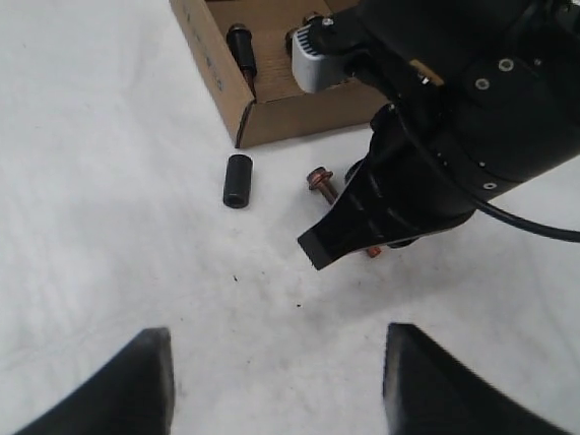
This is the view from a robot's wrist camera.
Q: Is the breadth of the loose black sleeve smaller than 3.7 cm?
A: yep
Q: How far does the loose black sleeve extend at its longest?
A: 3.8 cm
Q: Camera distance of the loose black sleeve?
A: 33.4 cm
